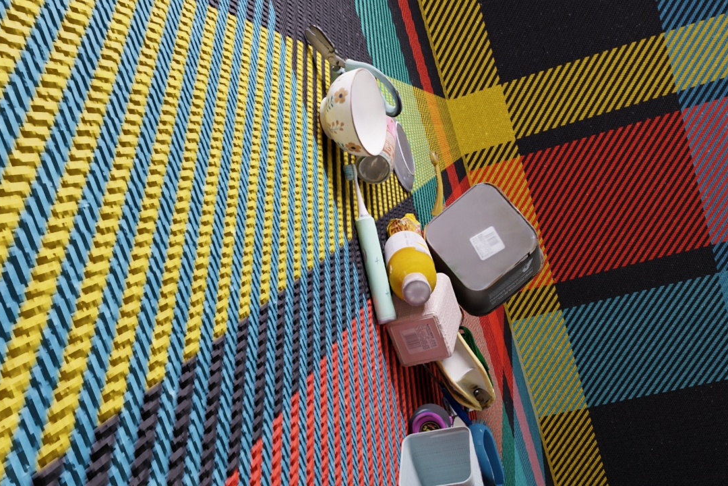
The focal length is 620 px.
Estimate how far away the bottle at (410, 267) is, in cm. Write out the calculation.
Edge pixels: (400, 231), (420, 304)
True span ~ 10.7 cm
Span in pixels = sqrt((420 - 400)**2 + (304 - 231)**2) = 76 px
Distance from the camera = focal length * true span / span in pixels = 620 * 10.7 / 76 = 87.3 cm
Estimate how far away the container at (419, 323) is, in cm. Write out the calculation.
Edge pixels: (394, 296), (419, 364)
True span ~ 10.6 cm
Span in pixels = sqrt((419 - 394)**2 + (364 - 296)**2) = 72 px
Distance from the camera = focal length * true span / span in pixels = 620 * 10.6 / 72 = 91.3 cm
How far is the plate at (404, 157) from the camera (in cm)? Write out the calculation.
Edge pixels: (397, 121), (408, 192)
True span ~ 14.6 cm
Span in pixels = sqrt((408 - 397)**2 + (192 - 121)**2) = 72 px
Distance from the camera = focal length * true span / span in pixels = 620 * 14.6 / 72 = 125.7 cm
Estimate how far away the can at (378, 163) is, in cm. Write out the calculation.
Edge pixels: (395, 120), (358, 177)
True span ~ 10.5 cm
Span in pixels = sqrt((395 - 358)**2 + (177 - 120)**2) = 68 px
Distance from the camera = focal length * true span / span in pixels = 620 * 10.5 / 68 = 95.7 cm
